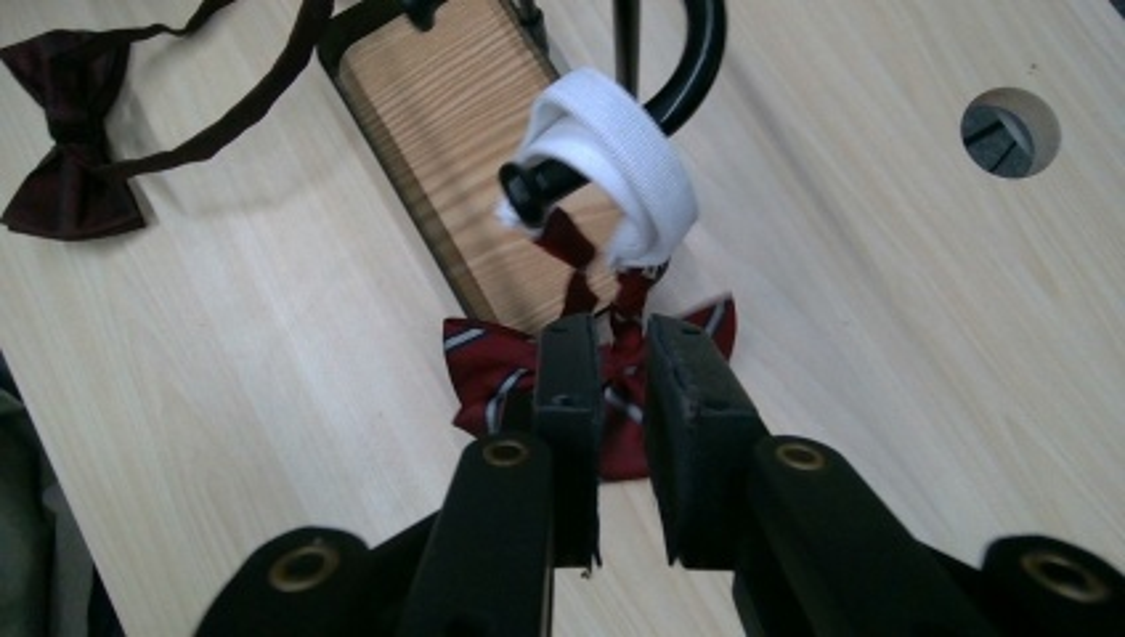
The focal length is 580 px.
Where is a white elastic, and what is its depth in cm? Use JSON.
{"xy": [593, 128], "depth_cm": 10.6}
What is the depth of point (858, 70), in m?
0.306
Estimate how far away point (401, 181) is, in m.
0.300
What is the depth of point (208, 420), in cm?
29.7
